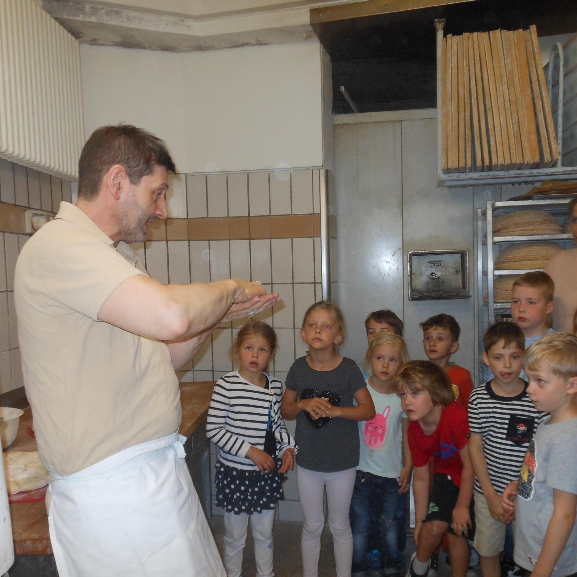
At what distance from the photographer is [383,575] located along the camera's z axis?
242 centimetres

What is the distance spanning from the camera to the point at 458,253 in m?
3.21

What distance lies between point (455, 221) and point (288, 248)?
115 cm

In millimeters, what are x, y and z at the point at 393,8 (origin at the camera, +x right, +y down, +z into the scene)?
(552, -1468, 2586)

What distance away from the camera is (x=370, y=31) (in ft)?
9.15

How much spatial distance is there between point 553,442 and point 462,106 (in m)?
1.80

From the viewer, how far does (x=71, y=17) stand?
2.64 m

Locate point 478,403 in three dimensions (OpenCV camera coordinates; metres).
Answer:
(0.79, 0.48, 2.04)

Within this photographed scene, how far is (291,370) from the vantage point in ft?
8.05

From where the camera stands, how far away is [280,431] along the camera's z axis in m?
2.39

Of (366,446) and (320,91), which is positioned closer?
(366,446)

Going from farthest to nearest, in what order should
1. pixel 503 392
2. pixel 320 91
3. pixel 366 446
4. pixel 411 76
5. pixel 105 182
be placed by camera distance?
1. pixel 411 76
2. pixel 320 91
3. pixel 366 446
4. pixel 503 392
5. pixel 105 182

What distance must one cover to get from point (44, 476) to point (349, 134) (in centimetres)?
272

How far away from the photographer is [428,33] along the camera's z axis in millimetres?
2827

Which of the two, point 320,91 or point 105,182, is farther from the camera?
point 320,91

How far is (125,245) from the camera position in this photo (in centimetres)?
227

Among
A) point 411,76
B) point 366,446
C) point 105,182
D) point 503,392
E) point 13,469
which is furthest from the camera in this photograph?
point 411,76

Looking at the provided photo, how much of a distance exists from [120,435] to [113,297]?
0.39 meters

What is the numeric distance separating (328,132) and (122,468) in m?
2.48

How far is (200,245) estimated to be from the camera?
3069 millimetres

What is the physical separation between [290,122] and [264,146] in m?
0.21

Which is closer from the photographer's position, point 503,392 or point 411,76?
point 503,392

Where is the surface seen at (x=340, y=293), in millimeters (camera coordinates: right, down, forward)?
(364, 35, 3414)
